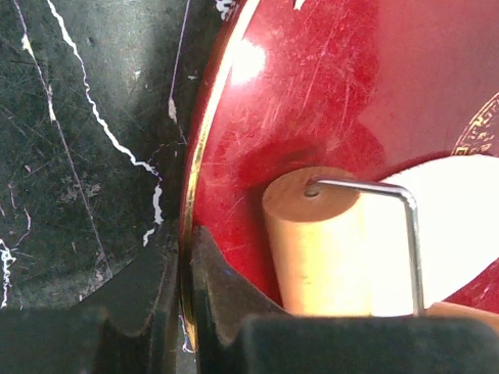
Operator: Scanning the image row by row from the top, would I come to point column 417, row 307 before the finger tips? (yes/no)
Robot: No.
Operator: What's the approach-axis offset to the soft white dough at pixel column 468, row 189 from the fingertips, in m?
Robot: The soft white dough at pixel column 468, row 189 is 0.03 meters ahead.
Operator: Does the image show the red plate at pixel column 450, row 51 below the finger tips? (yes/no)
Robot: No.
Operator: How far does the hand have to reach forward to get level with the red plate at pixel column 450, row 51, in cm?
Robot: It's 4 centimeters.
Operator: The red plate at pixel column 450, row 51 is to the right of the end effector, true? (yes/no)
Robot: yes
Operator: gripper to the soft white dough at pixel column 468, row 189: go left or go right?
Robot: Confirmed: right.
